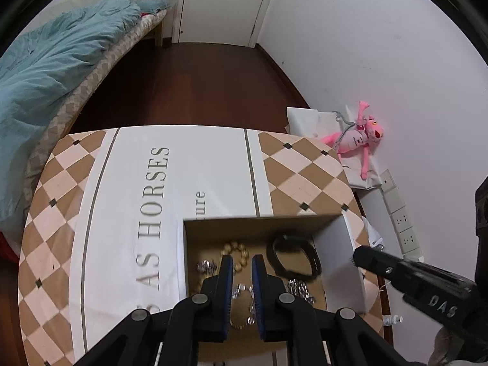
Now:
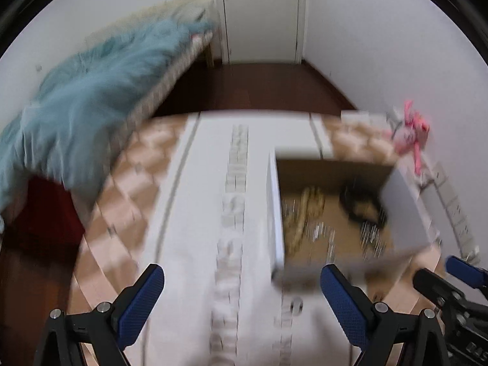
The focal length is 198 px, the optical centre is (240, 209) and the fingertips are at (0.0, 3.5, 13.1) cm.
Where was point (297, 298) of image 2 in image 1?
[219, 358]
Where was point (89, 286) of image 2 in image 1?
[34, 337]
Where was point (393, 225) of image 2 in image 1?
[328, 275]
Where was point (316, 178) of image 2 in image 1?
[238, 233]
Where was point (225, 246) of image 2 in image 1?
[142, 304]
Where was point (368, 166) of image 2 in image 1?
[304, 219]
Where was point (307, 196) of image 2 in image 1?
[228, 253]
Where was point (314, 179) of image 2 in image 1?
[236, 234]
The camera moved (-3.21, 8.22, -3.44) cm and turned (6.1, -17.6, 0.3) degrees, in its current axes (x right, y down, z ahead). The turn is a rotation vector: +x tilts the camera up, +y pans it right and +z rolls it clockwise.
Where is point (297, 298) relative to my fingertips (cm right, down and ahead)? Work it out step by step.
In image 1: (219, 358)
Lens distortion: too large to triangulate
Depth ~ 18.6 cm
Right of the camera ~ 6.0 cm
Down from the camera ~ 9.4 cm
Offset = (right, down, depth) - fingertips = (6.0, 9.4, 18.6) - (0.0, 3.5, 13.1) = (6.0, 5.9, 5.5) cm
Is that point where the fingertips would close? no
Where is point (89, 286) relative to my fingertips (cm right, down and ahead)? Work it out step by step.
In image 1: (34, 337)
Lens distortion: too large to triangulate
Depth ~ 19.3 cm
Right of the camera ~ -20.4 cm
Down from the camera ~ 10.4 cm
Offset = (right, down, depth) - fingertips = (-20.4, 10.4, 19.3) - (0.0, 3.5, 13.1) = (-20.4, 6.9, 6.2) cm
Is that point where the fingertips would close? no
